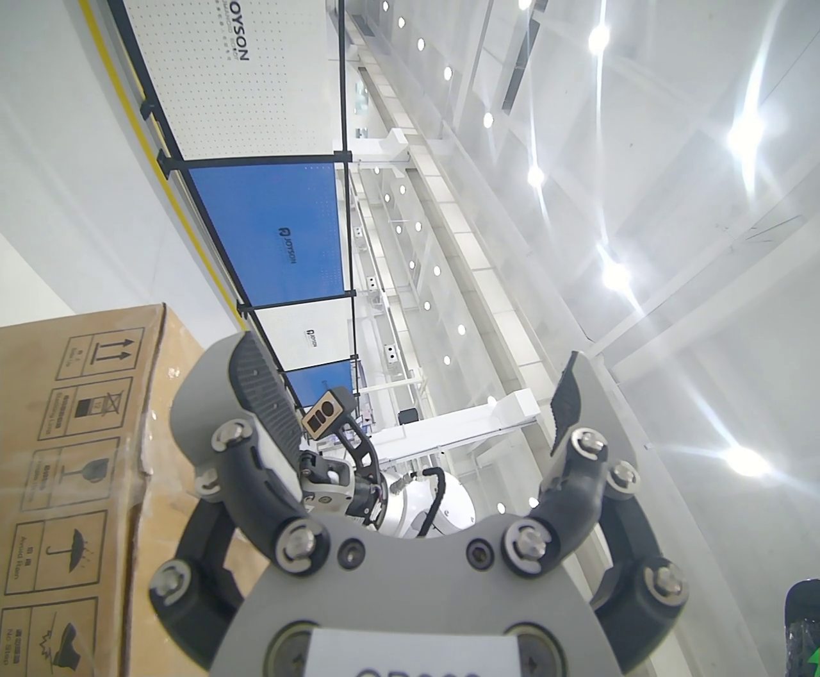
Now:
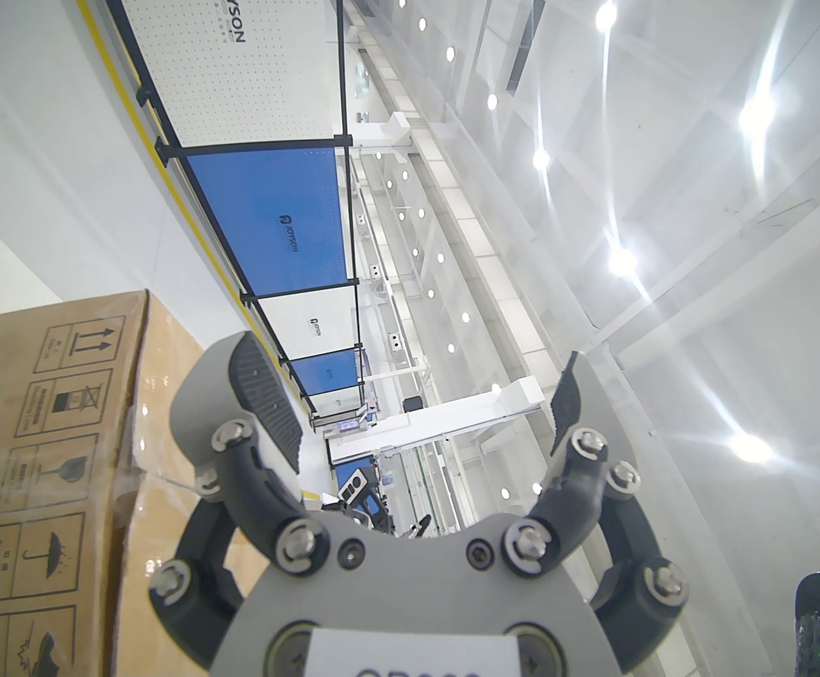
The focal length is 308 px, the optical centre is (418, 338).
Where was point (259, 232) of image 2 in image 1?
[258, 243]
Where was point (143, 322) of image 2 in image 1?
[159, 334]
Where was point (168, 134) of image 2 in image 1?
[171, 147]
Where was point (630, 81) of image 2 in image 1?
[622, 100]
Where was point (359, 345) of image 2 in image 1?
[354, 356]
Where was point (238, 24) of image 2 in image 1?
[242, 43]
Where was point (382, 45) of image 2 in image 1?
[381, 64]
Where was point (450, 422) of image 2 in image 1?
[446, 434]
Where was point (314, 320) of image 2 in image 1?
[310, 331]
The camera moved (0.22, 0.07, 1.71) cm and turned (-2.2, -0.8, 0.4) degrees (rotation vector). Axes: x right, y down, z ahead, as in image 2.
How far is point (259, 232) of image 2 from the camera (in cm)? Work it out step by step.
In image 1: (258, 243)
Lens distortion: small
Without the rotation = (258, 243) rotated by (2.2, 0.8, -0.4) degrees = (261, 232)
Shift in x = 261 - 259 = 2 px, too small to triangulate
Estimated depth ~ 247.1 cm
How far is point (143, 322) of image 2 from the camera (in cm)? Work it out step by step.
In image 1: (159, 334)
Lens distortion: too large to triangulate
Estimated depth ~ 19.5 cm
